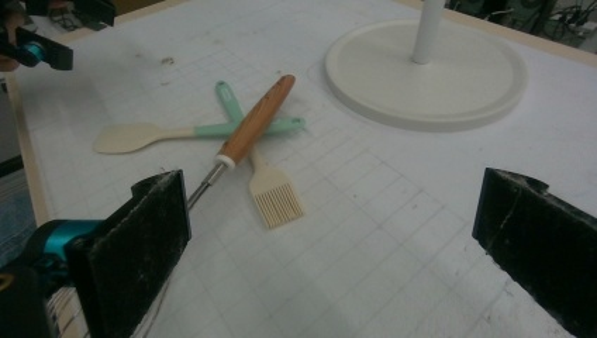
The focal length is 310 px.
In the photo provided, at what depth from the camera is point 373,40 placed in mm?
371

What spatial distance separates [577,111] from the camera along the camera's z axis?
0.278 m

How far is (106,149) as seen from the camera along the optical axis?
29.1 centimetres

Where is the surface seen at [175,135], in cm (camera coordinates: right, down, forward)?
(-11.7, -3.0, 28.8)

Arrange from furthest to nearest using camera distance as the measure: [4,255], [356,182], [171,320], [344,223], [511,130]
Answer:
[4,255]
[511,130]
[356,182]
[344,223]
[171,320]

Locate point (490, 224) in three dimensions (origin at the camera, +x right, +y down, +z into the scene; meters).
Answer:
(0.053, 0.016, 0.084)

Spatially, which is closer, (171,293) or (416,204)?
(171,293)

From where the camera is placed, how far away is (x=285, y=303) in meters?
0.188

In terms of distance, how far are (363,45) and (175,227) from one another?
1.127 ft

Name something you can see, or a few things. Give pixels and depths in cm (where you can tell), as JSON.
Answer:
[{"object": "teal-handled basting brush", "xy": [275, 202], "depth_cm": 23.0}, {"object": "teal-handled cream spatula", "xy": [134, 138], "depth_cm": 29.5}, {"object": "wire whisk", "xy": [254, 120]}, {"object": "white hook stand", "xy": [421, 78], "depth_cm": 31.2}]

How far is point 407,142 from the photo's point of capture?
0.883ft

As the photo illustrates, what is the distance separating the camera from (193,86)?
0.354 meters

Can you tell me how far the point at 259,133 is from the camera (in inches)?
9.93

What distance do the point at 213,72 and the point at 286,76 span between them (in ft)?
0.404

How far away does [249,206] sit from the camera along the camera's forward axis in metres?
0.238

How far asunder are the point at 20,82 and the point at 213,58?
0.251 metres

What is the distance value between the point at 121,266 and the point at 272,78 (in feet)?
1.041
